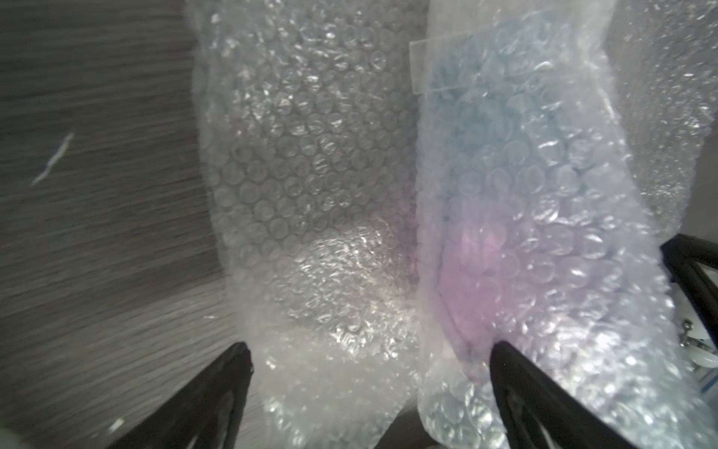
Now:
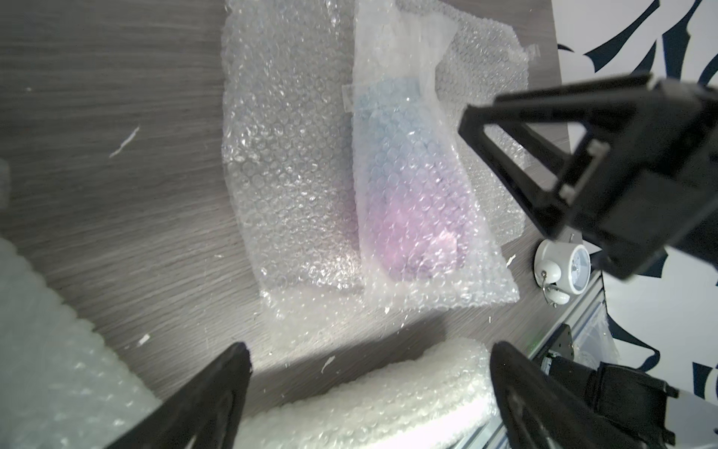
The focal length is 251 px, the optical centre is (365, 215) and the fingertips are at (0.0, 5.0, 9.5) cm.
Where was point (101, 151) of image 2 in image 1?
[19, 175]
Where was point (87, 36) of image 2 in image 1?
out of view
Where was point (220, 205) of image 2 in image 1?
[207, 247]
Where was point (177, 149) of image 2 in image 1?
[135, 165]
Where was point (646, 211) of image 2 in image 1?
out of view
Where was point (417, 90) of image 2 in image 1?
[572, 45]
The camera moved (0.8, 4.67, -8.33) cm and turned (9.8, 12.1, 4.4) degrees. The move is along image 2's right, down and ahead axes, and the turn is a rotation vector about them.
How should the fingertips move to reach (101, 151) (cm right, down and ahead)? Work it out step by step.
Match in image 1: (19, 175)
Lens distortion: small
Without the rotation = (19, 175) rotated by (-9.8, -12.1, -4.4) degrees = (-201, 251)
Disparity in x = -201 − 101 = -302 px
Pixels from centre = -201 − 365 = -566 px
Depth = (focal length × move right − pixels from centre × move ahead) ÷ disparity = (251 × 0.8 − (-566) × (-8.33)) ÷ (-302) = (200.8 − 4714.78) ÷ (-302) = -4513.98 ÷ (-302) = 14.9 cm
Right of the camera ≈ -15.8 cm
Down from the camera ≈ -3.6 cm
From the fingertips = (right, down, depth) − fingertips = (-15.8, -3.6, 14.9) − (0.0, 5.0, 9.5) = (-15.8, -8.6, 5.4) cm
Between the fingers? no
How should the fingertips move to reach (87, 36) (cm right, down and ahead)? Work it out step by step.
Match in image 1: out of view, so can't triangulate
Depth ≈ 14.6 cm
Right of the camera ≈ -16.3 cm
Down from the camera ≈ -9.8 cm
From the fingertips = (right, down, depth) − fingertips = (-16.3, -9.8, 14.6) − (0.0, 5.0, 9.5) = (-16.3, -14.8, 5.1) cm
Between the fingers? no
